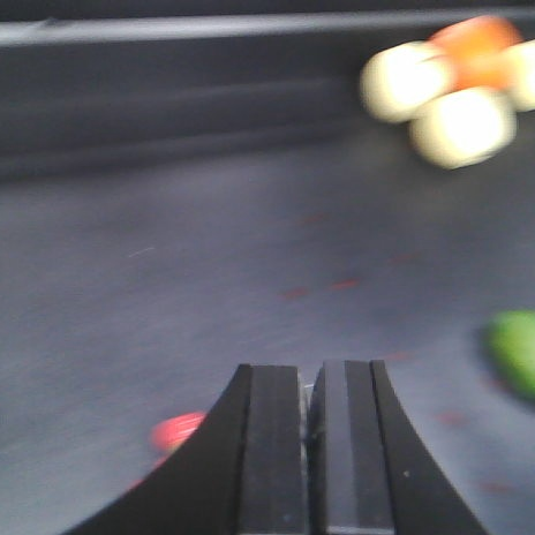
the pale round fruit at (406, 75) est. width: 0.100 metres
